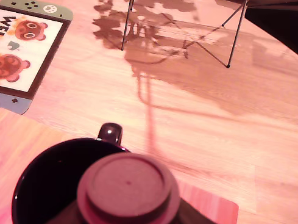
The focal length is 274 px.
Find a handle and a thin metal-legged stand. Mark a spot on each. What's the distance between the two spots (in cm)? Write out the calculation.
Handle: pixel (111, 132), depth ≈ 19.5 cm
Thin metal-legged stand: pixel (237, 32), depth ≈ 160.5 cm
Difference across the image ≈ 90.0 cm
Depth difference = 160.5 - 19.5 = 141.0 cm
Straight-line distance = sqrt(difference across the image^2 + depth difference^2) = sqrt(90.0^2 + 141.0^2) = 167.3 cm
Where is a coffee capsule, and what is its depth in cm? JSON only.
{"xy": [127, 189], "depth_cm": 8.6}
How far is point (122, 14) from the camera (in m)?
1.78
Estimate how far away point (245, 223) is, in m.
1.04
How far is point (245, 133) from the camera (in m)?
1.31
